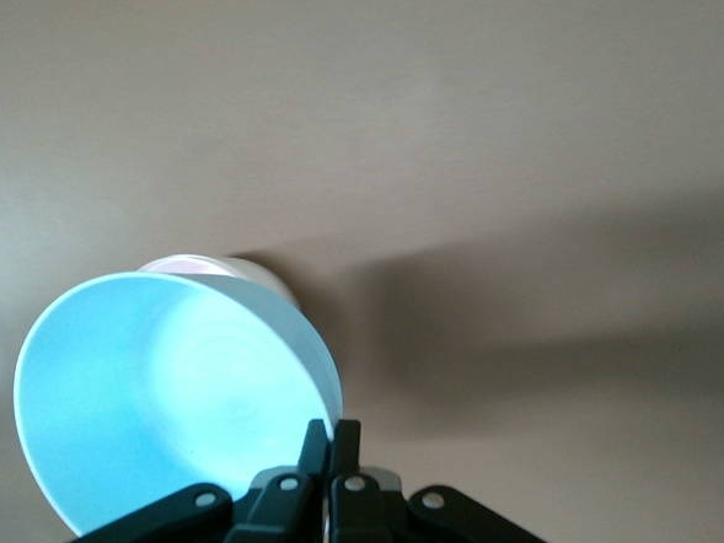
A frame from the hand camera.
What's the depth of the spot at (567, 197) in this frame in centimetres? Number only.
24.6
From the viewpoint of this shot, is the spot at (563, 132) under 10 cm away? Yes or no?
no
Give me the depth of the spot at (487, 484). Measure in centimetres. Number only.
29.7
Distance of the spot at (316, 235) from the lens in centimetres? Number only.
30.2
Say how much deeper the spot at (48, 159) sits than the spot at (660, 234). Measure in centimetres. Number only.
13.5
